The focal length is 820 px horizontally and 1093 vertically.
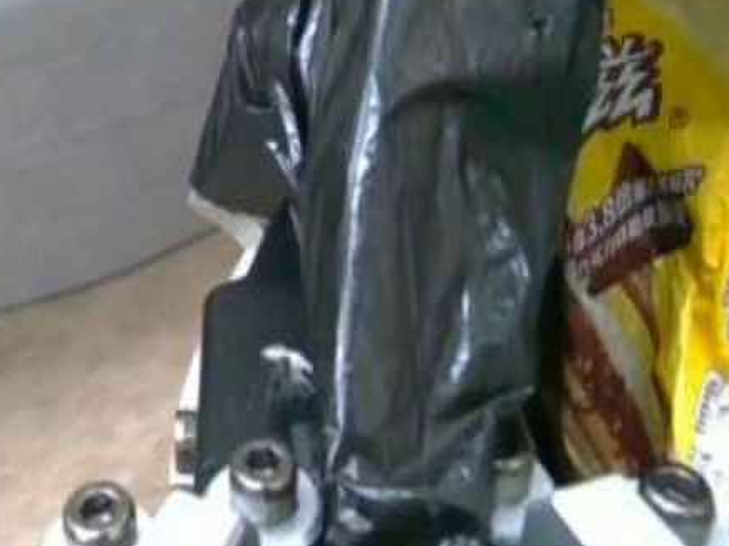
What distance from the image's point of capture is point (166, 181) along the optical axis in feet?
1.44

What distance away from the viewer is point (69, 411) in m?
0.42

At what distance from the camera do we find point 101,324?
0.45 m

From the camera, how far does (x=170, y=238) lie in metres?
0.47

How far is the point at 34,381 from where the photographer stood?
0.43 metres

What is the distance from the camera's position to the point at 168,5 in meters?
0.37

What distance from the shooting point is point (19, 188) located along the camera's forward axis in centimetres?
39.0

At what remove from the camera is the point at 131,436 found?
1.396 ft
